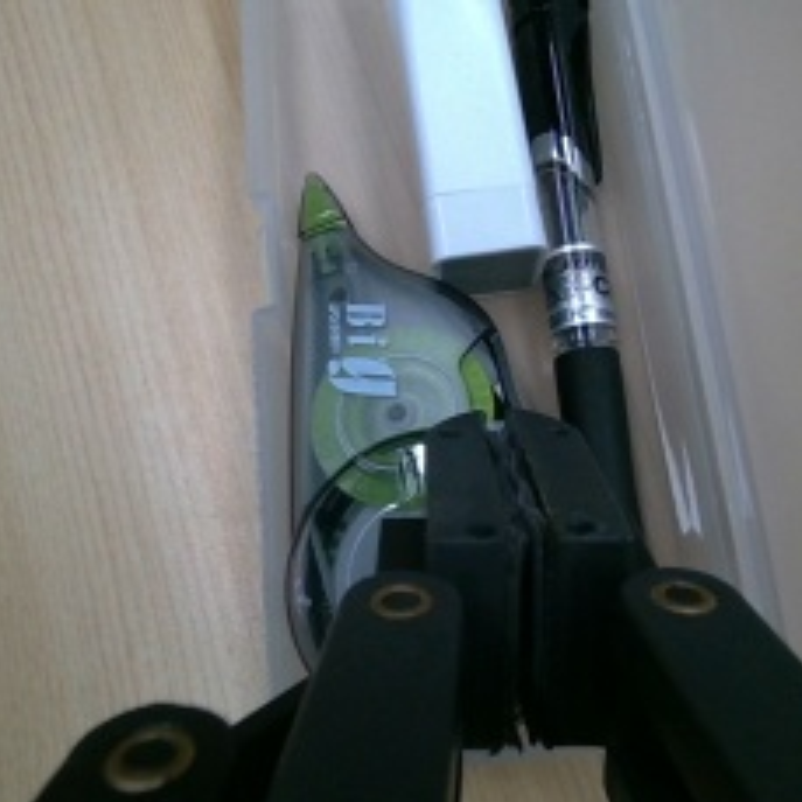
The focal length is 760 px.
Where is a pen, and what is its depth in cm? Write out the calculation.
Pixel: (576, 295)
Opposite edges: (545, 267), (604, 261)
Size in the image = sqrt((604 - 545)^2 + (267 - 261)^2) = 59 px
Physical size: about 1.1 cm
Depth = focal length * physical size / size in the image = 760 * 1.1 / 59 = 14.2 cm
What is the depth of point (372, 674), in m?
0.061
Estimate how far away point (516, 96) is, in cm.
14.3
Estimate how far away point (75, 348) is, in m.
0.148
